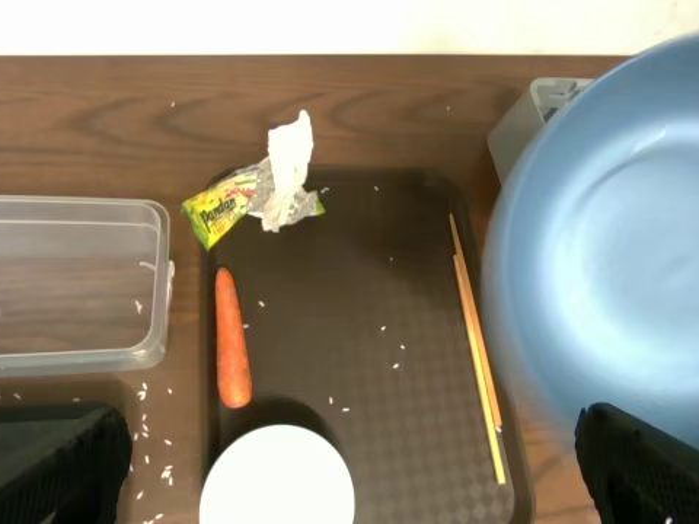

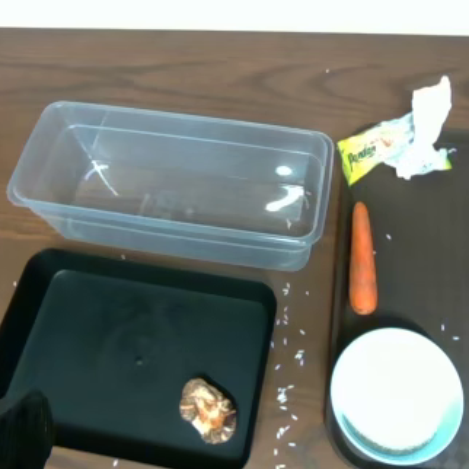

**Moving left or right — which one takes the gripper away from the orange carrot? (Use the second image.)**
left

